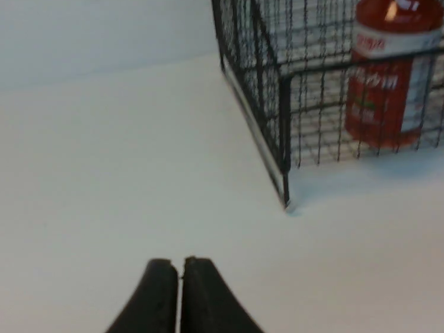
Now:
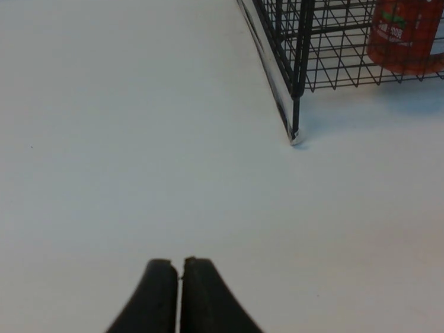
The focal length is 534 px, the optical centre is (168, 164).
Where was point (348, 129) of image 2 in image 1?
[332, 200]
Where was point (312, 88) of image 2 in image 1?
[297, 164]
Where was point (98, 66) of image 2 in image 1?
[102, 148]
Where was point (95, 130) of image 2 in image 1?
[102, 210]
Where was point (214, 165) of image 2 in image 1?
[213, 239]
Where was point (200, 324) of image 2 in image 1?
on the gripper
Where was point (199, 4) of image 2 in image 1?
[191, 83]
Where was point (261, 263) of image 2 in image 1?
hidden
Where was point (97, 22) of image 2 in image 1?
[99, 105]
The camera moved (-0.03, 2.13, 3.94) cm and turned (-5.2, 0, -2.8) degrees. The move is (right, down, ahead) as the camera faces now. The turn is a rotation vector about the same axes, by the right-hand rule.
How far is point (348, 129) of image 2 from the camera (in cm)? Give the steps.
Same point in image 1: (332, 200)
Lens distortion: small
Corrected for the turn = (332, 200) rotated by (5.2, 0, 2.8) degrees = (331, 159)
Parallax in y = 159 - 129 = 30 px
Pixels from centre = 159 - 164 = -5 px
Depth = (focal length * move down - pixels from centre * move ahead) / parallax = (534 * 2.13 - (-5) * 3.94) / 30 = (1137.42 - (-19.7)) / 30 = 1157.12 / 30 = 38.6 cm
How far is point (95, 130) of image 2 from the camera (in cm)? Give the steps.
Same point in image 1: (102, 210)
Lens distortion: small
Corrected for the turn = (102, 210) rotated by (5.2, 0, 2.8) degrees = (101, 158)
Parallax in y = 158 - 130 = 28 px
Pixels from centre = 158 - 164 = -6 px
Depth = (focal length * move down - pixels from centre * move ahead) / parallax = (534 * 2.13 - (-6) * 3.94) / 28 = (1137.42 - (-23.64)) / 28 = 1161.06 / 28 = 41.5 cm
